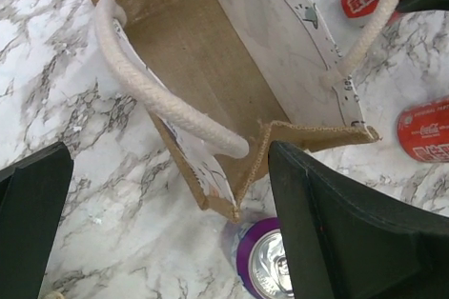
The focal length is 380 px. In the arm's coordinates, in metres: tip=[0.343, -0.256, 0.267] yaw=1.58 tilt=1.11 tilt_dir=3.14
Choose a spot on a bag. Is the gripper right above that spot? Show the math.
Bag: at (225, 49)
Where the gripper would land: (172, 177)
Error right in the image ≈ 0.058 m
Error up in the image ≈ 0.139 m
Image right, in the arm's axes = (cos(yaw), sin(yaw)) = (cos(1.58), sin(1.58)) = (-0.009, 1.000)
Image up, in the arm's axes = (-sin(yaw), cos(yaw)) = (-1.000, -0.009)
Move = error right × image right + error up × image up = 0.058 × (-0.009, 1.000) + 0.139 × (-1.000, -0.009) = (-0.140, 0.057) m
Goal = tip + move = (0.343, -0.256) + (-0.140, 0.057) = (0.203, -0.199) m
Distance to move = √((-0.140)² + 0.057²) = 0.151 m
Lined up (within 0.02 m)? 0.151 ≥ 0.02, so no
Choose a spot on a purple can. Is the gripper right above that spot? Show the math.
Purple can: at (255, 245)
Where the gripper would land: (172, 177)
Error right in the image ≈ 0.062 m
Error up in the image ≈ -0.054 m
Image right, in the arm's axes = (cos(yaw), sin(yaw)) = (cos(1.58), sin(1.58)) = (-0.009, 1.000)
Image up, in the arm's axes = (-sin(yaw), cos(yaw)) = (-1.000, -0.009)
Move = error right × image right + error up × image up = 0.062 × (-0.009, 1.000) + (-0.054) × (-1.000, -0.009) = (0.053, 0.062) m
Goal = tip + move = (0.343, -0.256) + (0.053, 0.062) = (0.396, -0.194) m
Distance to move = √(0.053² + 0.062²) = 0.082 m
Lined up (within 0.02 m)? 0.082 ≥ 0.02, so no
